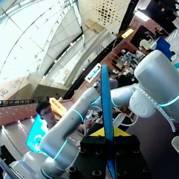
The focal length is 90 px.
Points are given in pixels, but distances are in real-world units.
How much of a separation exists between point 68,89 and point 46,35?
530.1cm

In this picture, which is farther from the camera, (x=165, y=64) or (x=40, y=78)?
(x=40, y=78)

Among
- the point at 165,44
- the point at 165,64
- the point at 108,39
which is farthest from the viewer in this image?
the point at 108,39

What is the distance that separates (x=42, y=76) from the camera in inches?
220.52

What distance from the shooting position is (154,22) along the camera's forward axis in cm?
382.9

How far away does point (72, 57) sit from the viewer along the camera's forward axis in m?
6.64

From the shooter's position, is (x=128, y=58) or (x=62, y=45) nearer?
(x=128, y=58)

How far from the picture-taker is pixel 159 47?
2.04 metres

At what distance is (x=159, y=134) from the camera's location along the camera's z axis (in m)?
0.39

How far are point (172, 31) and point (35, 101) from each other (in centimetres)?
1052.8

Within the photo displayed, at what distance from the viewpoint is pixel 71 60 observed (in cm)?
676.4

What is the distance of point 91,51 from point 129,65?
344.8 centimetres

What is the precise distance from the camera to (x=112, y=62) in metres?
7.44

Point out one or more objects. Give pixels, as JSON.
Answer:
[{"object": "insole", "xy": [107, 113]}]

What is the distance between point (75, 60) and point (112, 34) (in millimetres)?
3739

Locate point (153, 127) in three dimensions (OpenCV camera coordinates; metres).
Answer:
(0.456, 0.284, 0.489)

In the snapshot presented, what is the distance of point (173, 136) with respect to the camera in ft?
0.89

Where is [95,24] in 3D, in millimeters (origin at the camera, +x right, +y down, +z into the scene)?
(116, -4869, 5474)
